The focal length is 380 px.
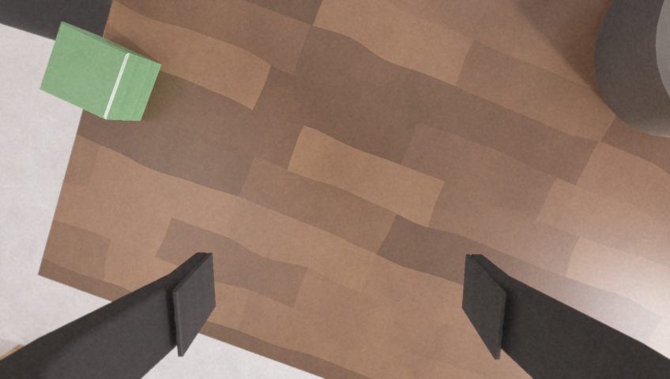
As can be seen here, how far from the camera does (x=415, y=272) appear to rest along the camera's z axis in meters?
0.267

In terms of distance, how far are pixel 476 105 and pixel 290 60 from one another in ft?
0.409

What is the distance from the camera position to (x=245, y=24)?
0.796 ft

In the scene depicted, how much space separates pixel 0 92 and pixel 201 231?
0.971 metres

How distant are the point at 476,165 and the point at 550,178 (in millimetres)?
50

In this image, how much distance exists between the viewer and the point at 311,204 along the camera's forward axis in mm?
260

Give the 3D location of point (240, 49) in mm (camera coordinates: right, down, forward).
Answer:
(-61, -91, 245)

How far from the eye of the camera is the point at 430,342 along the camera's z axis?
10.83 inches

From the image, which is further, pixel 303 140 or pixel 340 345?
pixel 340 345

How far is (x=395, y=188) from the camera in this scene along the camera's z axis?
0.846 ft

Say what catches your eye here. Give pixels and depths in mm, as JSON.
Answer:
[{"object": "cube", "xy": [99, 75], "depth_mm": 210}]

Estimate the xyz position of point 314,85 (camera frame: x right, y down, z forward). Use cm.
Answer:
(-1.3, -6.8, 24.8)

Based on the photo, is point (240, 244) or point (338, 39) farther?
point (240, 244)

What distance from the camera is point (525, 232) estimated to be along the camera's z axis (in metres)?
0.261

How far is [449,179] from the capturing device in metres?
0.256

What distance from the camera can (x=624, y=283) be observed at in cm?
26.6

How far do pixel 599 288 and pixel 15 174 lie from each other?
1.171m
